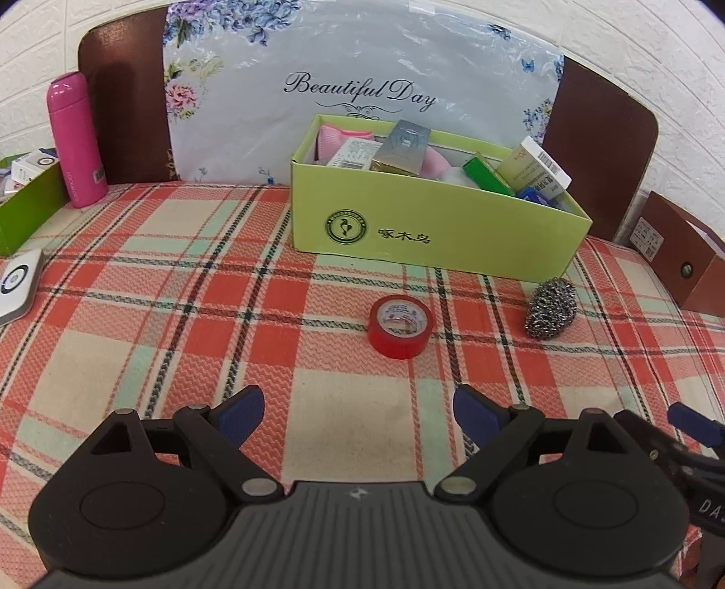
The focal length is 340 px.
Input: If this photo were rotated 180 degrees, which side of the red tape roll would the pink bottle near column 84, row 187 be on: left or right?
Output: right
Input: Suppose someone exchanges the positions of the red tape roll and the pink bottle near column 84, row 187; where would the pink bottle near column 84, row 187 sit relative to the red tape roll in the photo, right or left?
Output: right
